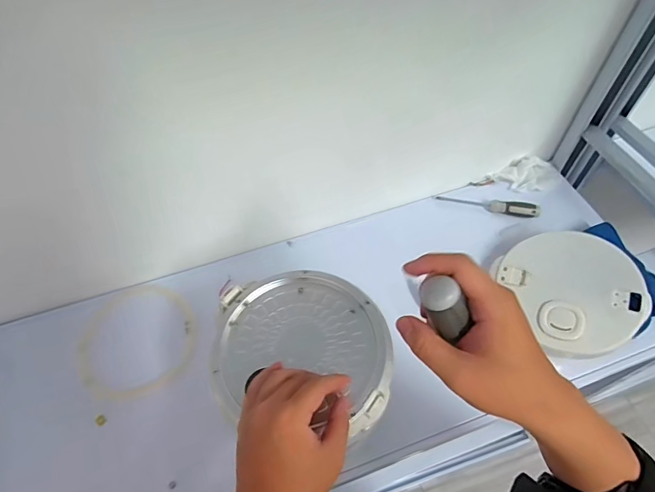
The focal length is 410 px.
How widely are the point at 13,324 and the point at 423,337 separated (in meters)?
0.724

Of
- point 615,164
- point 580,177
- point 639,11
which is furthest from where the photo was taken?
point 580,177

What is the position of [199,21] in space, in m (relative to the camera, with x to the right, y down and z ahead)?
(-0.222, -0.391, 0.726)

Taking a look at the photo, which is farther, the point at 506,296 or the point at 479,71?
the point at 479,71

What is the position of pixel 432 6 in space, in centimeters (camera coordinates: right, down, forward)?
(17.9, -40.6, 70.4)

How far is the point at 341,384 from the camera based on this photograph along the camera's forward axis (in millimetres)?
379

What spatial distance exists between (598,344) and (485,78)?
0.476 m

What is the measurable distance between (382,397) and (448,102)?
57.0 cm

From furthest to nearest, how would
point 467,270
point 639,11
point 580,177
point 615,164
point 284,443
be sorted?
1. point 580,177
2. point 615,164
3. point 639,11
4. point 284,443
5. point 467,270

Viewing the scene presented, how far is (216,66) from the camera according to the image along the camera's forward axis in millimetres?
785

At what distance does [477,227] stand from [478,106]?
0.221m

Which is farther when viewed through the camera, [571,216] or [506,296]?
[571,216]

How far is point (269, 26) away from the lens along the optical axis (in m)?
0.759

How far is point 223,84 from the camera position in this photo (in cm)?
77.7

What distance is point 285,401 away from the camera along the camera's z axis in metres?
0.344

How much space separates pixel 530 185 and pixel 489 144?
118 millimetres

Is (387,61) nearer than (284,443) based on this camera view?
No

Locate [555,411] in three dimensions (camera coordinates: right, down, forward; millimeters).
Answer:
(161, 117, 288)

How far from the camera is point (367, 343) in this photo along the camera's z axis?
0.448m

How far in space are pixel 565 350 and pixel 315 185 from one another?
0.528m

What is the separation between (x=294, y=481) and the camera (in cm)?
32.9

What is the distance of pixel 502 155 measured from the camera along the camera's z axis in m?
0.820

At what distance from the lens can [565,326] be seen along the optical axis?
2.022 ft
